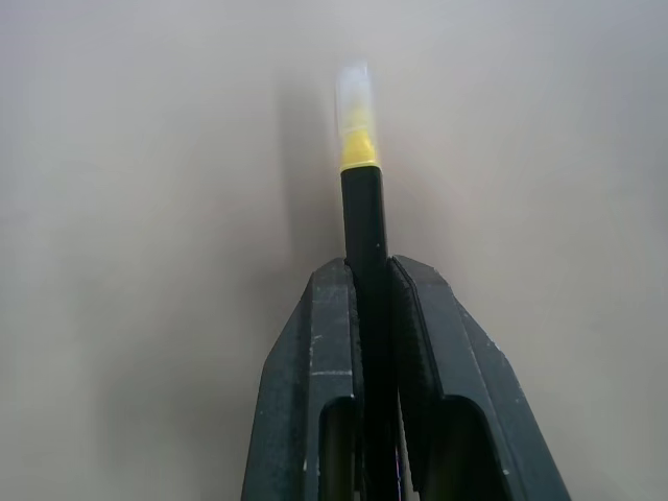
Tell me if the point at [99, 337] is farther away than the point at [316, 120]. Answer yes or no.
no
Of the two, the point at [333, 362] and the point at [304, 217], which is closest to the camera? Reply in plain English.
Pretty sure it's the point at [333, 362].
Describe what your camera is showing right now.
My dark gripper jaws are closed around a slim black object with a yellow and clear tip, above a plain, blurry pale surface.
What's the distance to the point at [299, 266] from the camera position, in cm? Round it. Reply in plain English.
Close to 10 centimetres.
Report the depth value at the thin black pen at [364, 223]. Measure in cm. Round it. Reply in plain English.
About 10 centimetres from the camera.
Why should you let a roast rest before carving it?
Resting lets the juices settle back into the meat, so it stays moist when it's cut.
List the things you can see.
I can see my two dark gripper jaws, a thin black pen-like object with a yellow and clear tip, and a pale surface.
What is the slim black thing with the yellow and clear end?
It looks like a pen or marker.
